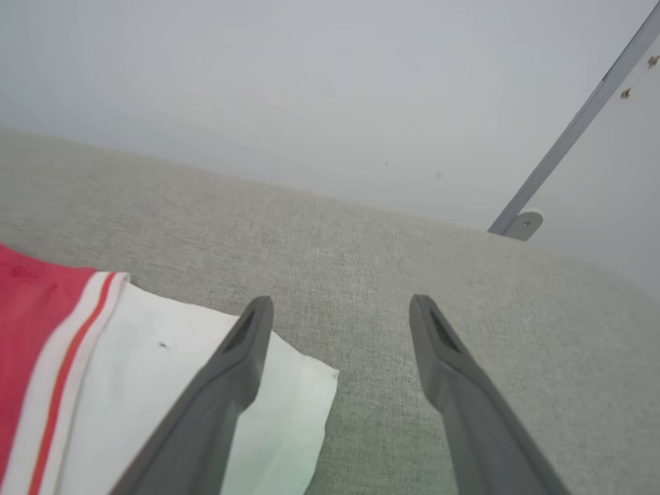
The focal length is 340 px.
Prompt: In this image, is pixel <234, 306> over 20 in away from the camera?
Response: No

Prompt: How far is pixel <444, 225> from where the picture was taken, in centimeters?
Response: Maybe 28.3 cm.

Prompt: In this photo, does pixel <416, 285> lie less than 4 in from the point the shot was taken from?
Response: No

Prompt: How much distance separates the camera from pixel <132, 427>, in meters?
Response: I'd say 0.139 m.

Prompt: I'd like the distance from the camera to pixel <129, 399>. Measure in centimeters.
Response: Roughly 14.6 cm from the viewpoint.

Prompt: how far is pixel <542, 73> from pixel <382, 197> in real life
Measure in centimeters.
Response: My estimate is 21.3 cm.

